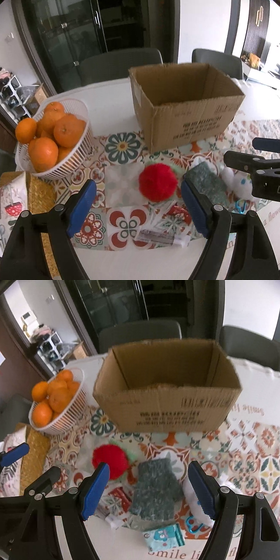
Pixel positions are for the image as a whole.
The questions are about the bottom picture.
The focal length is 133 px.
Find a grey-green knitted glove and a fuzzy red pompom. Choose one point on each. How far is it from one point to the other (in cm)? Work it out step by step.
Grey-green knitted glove: pixel (157, 491), depth ≈ 22.7 cm
Fuzzy red pompom: pixel (110, 459), depth ≈ 23.6 cm
Gap in the image plane ≈ 10.6 cm
Depth gap = 23.6 - 22.7 = 0.9 cm
Straight-line distance = sqrt(gap in the image plane^2 + depth gap^2) = sqrt(10.6^2 + 0.9^2) = 10.6 cm
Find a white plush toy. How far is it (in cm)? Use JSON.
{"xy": [193, 501], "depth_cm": 19.8}
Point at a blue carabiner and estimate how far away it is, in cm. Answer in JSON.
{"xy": [193, 527], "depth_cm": 20.2}
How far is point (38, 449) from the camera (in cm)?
30.0
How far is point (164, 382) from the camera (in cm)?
34.4
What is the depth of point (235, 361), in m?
0.383
